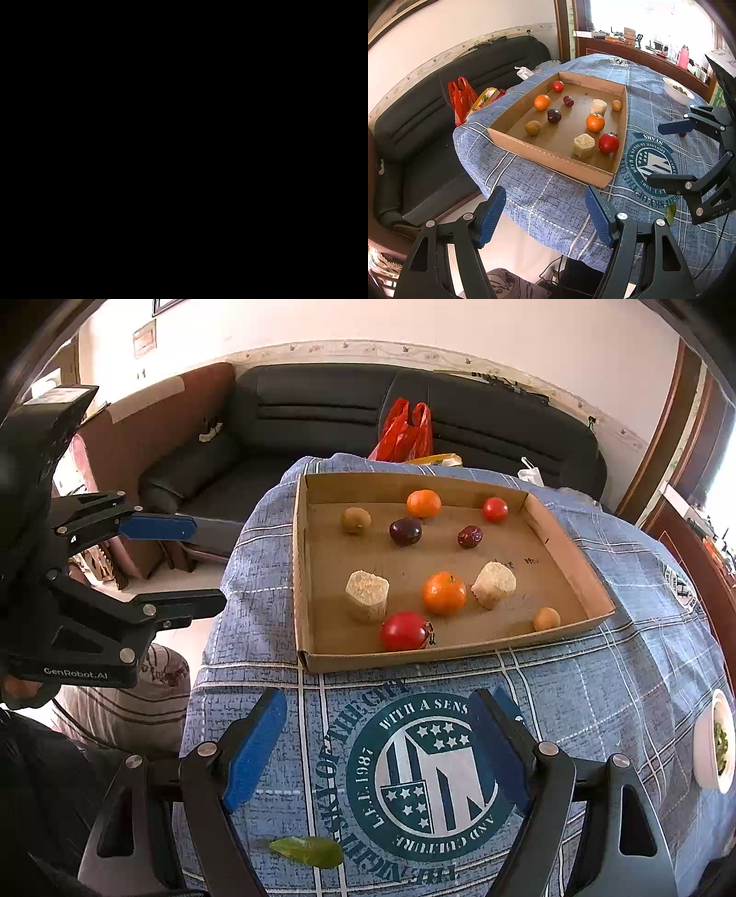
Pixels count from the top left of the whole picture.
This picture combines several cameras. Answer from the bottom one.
The printed round emblem near (428, 778) sits 16 cm from the camera.
The surface at (603, 724) sits 18 cm from the camera.
The shallow brown cardboard tray near (461, 651) sits 19 cm from the camera.
The surface at (421, 620) sits 19 cm from the camera.
